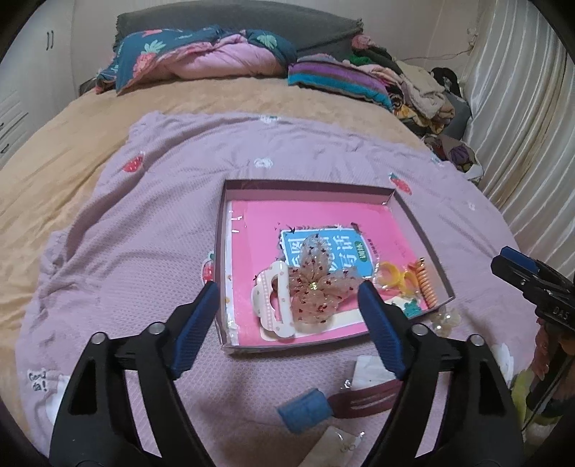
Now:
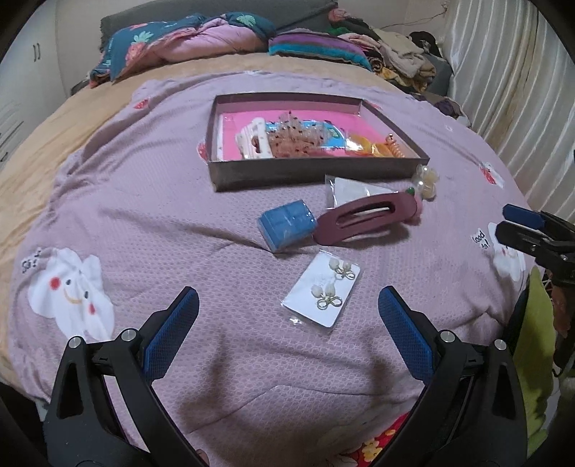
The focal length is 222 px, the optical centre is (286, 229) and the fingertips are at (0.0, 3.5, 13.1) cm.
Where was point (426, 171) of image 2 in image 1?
[448, 318]
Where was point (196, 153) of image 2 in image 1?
[200, 281]
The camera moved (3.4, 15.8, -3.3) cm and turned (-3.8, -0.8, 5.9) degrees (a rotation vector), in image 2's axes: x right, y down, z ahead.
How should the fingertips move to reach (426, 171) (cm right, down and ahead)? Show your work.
In image 1: (448, 318)
Lens distortion: too large to triangulate
Estimated depth ≈ 24.7 cm
Right of the camera ≈ 18.6 cm
Down from the camera ≈ -7.8 cm
From the fingertips = (right, down, depth) - fingertips = (18.6, -7.8, 24.7) - (0.0, 3.5, 13.1) = (18.6, -11.3, 11.6) cm
Would the fingertips close on that exact spot? no
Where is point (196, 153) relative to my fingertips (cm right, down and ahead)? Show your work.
In image 1: (200, 281)
Lens distortion: too large to triangulate
Estimated depth ≈ 26.7 cm
Right of the camera ≈ -12.0 cm
Down from the camera ≈ -10.2 cm
From the fingertips = (right, down, depth) - fingertips = (-12.0, -10.2, 26.7) - (0.0, 3.5, 13.1) = (-12.0, -13.7, 13.6) cm
Would the fingertips close on that exact spot? no
